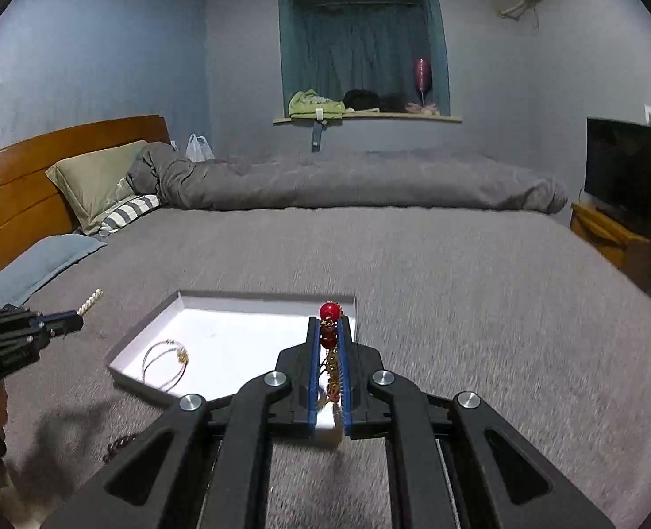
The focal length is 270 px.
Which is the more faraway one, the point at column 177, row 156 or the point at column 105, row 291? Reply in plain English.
Seen from the camera, of the point at column 177, row 156 and the point at column 105, row 291 the further one is the point at column 177, row 156.
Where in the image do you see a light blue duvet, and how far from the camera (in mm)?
I can't tell, because I don't see any light blue duvet.
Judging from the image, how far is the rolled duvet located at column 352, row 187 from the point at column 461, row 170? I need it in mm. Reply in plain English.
Straight-line distance, the rolled duvet located at column 352, row 187 to the point at column 461, row 170: 382 mm.
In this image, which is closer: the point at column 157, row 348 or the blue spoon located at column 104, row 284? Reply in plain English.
I can't spot any blue spoon.
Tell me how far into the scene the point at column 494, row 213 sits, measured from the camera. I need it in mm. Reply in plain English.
In this image, the depth of the point at column 494, row 213 is roughly 698 mm.
